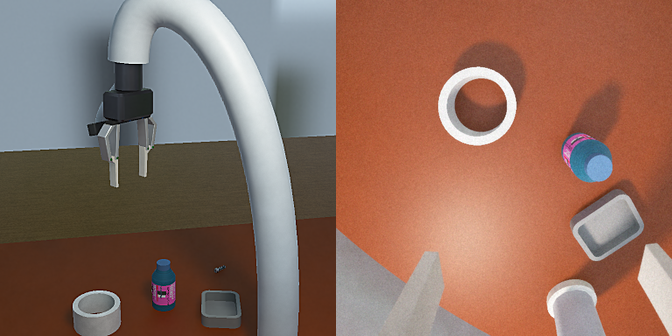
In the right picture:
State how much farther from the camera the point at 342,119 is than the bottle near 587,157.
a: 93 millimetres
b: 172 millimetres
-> a
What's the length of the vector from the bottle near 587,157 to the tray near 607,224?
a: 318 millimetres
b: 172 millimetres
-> b
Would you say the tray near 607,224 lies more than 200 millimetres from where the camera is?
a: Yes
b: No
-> a
